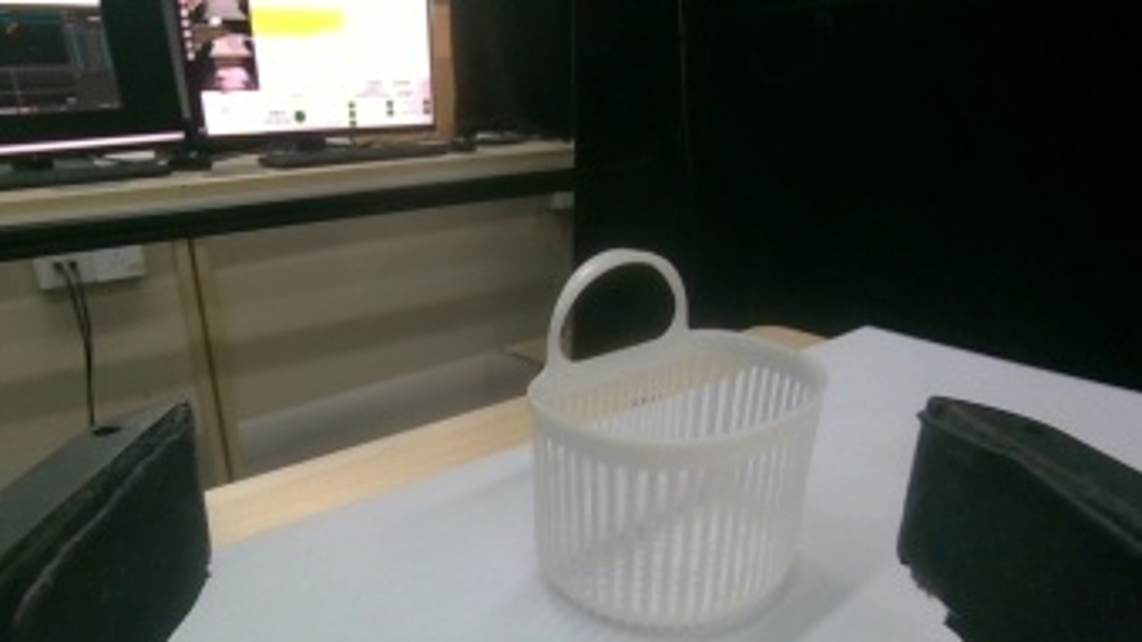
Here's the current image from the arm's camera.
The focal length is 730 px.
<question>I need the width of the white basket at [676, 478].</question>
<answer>about 11.4 cm</answer>
